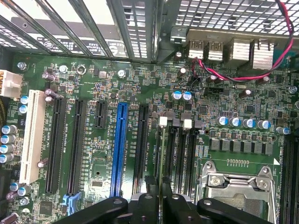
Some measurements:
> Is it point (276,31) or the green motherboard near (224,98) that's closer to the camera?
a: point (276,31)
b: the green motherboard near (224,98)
a
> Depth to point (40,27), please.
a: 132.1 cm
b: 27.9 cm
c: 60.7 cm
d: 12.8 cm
d
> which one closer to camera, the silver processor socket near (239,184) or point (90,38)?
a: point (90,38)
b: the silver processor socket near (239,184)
a
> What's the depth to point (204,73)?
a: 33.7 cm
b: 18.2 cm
b
